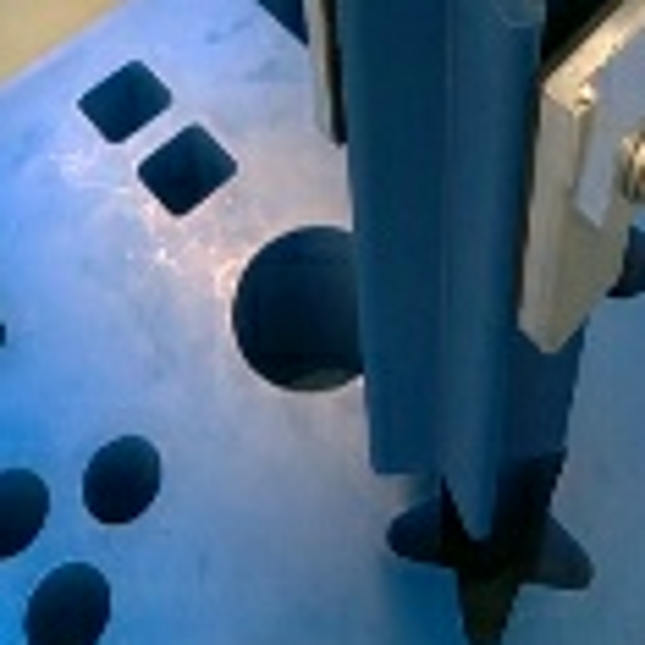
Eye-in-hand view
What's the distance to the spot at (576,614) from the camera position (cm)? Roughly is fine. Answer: Somewhere near 18 cm.
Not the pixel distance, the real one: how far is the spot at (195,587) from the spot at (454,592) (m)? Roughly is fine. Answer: Roughly 0.06 m.
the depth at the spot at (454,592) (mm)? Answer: The spot at (454,592) sits about 188 mm away.
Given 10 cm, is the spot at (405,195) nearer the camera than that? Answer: No
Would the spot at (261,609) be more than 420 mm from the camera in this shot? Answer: No
